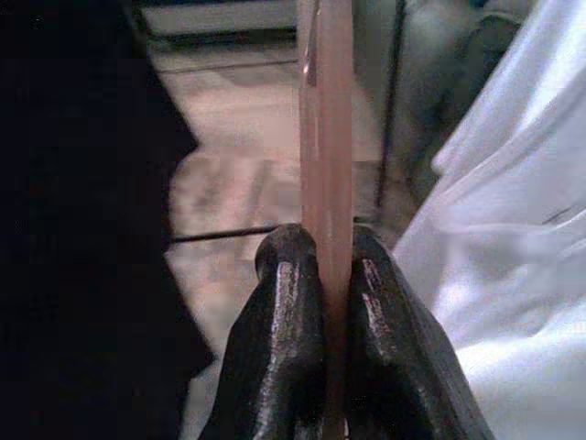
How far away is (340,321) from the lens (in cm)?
6.9

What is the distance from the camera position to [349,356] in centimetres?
6.7

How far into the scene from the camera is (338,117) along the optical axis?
7.1cm

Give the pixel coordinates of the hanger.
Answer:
[324,119]

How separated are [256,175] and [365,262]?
3.148ft

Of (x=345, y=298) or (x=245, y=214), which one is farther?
(x=245, y=214)

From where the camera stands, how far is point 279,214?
952 mm

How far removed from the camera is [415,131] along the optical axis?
85.2 cm

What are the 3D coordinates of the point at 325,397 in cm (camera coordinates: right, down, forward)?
(0.5, 3.0, 6.1)

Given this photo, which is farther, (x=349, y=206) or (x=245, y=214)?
(x=245, y=214)

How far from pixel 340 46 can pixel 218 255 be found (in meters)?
0.852

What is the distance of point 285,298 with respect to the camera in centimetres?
6.4

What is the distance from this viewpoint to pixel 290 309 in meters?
0.062

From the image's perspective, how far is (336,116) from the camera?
7.1cm

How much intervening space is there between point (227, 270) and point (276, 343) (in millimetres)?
836

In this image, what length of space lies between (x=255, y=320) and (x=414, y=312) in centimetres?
2.7

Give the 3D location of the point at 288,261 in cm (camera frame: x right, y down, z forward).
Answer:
(-0.1, 0.9, 7.2)
